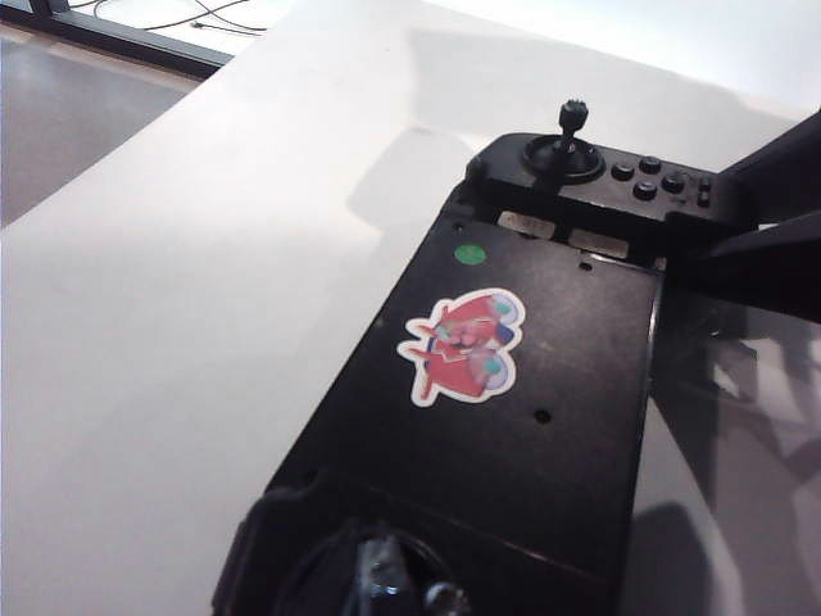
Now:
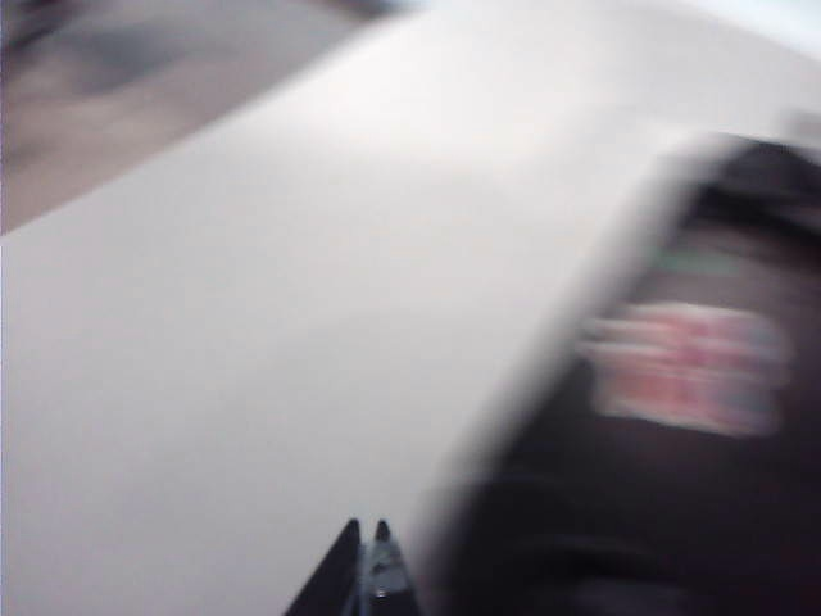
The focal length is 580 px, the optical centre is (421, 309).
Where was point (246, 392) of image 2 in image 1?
[21, 499]
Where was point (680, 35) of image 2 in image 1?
[424, 62]
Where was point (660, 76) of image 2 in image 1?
[409, 101]
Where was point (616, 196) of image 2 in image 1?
[383, 215]
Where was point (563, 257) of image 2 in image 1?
[340, 280]
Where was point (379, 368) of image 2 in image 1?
[164, 435]
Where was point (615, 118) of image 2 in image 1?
[373, 146]
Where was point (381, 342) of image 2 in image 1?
[164, 408]
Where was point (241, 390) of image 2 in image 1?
[15, 499]
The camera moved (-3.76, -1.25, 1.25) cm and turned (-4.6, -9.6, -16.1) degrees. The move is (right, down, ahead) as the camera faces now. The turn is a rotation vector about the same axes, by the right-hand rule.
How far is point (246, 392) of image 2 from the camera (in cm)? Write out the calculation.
In image 1: (21, 499)
Lens distortion: small
Without the rotation = (21, 499) rotated by (4.6, 9.6, 16.1) degrees = (129, 342)
Disparity in x = 129 - 246 = -117 px
Pixels from centre = 129 - 421 = -292 px
Depth = (focal length * move right - pixels from centre * move ahead) / disparity = (580 * (-3.76) - (-292) * 1.25) / (-117) = (-2180.8 - (-365)) / (-117) = -1815.8 / (-117) = 15.5 cm
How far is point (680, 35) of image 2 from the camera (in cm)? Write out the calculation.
In image 1: (424, 62)
Lens distortion: small
Without the rotation = (424, 62) rotated by (4.6, 9.6, 16.1) degrees = (603, 24)
Disparity in x = 603 - 680 = -77 px
Pixels from centre = 603 - 421 = 182 px
Depth = (focal length * move right - pixels from centre * move ahead) / disparity = (580 * (-3.76) - 182 * 1.25) / (-77) = (-2180.8 - 227.5) / (-77) = -2408.3 / (-77) = 31.3 cm
